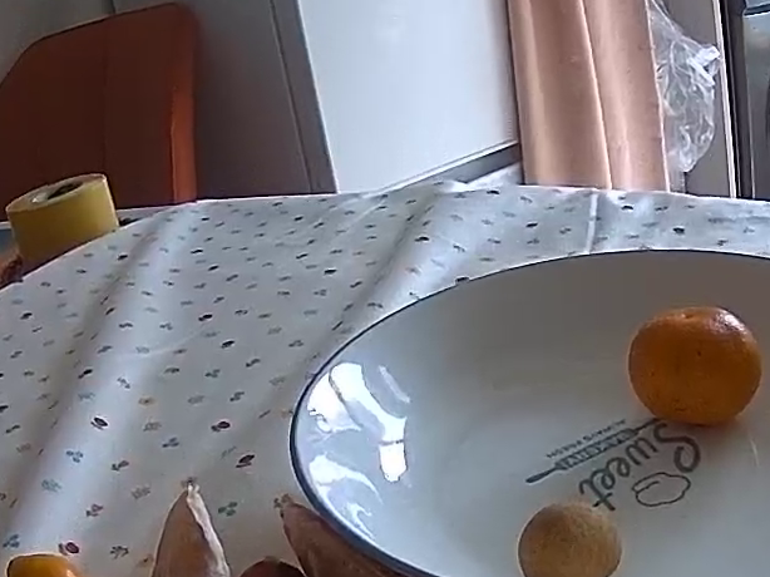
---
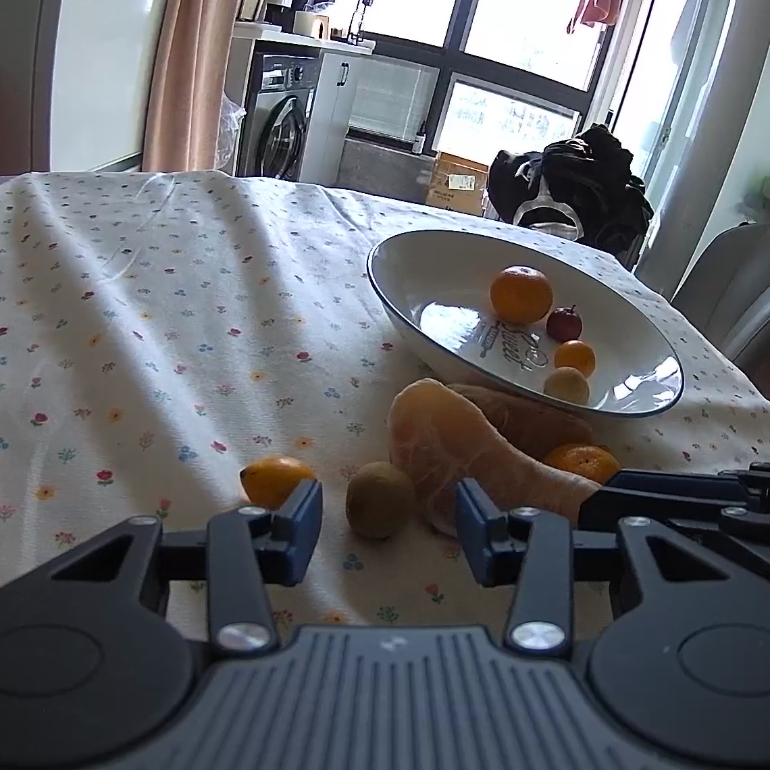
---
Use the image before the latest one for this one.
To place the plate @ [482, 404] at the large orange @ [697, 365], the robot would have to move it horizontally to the right in the image.
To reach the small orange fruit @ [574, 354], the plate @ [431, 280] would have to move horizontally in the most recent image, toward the right.
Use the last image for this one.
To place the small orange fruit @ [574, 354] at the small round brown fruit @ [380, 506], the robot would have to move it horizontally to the left in the image.
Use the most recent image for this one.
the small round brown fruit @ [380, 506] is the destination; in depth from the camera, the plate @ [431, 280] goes closer
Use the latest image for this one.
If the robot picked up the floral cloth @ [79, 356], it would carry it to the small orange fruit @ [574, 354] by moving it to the right in the frame.
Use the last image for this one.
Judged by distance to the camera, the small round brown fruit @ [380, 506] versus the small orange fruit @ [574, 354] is closer.
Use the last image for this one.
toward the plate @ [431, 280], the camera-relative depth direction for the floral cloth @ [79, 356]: farther
